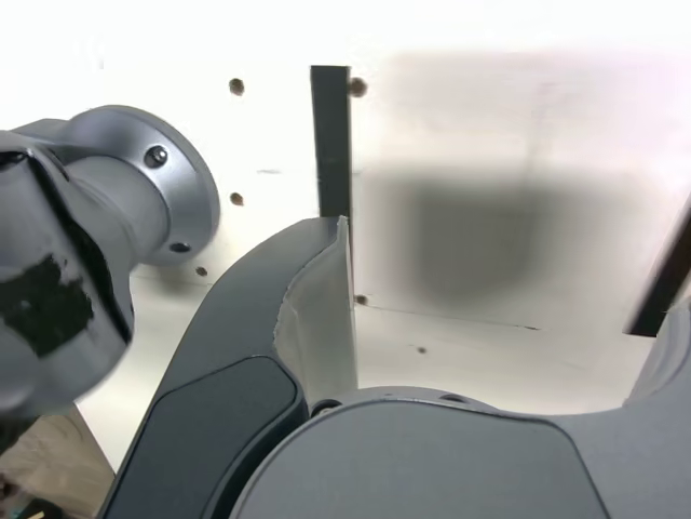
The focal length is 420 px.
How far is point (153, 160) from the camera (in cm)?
23.5
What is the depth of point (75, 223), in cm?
18.5
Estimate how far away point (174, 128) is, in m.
0.24
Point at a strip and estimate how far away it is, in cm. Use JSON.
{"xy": [330, 141], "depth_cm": 22.7}
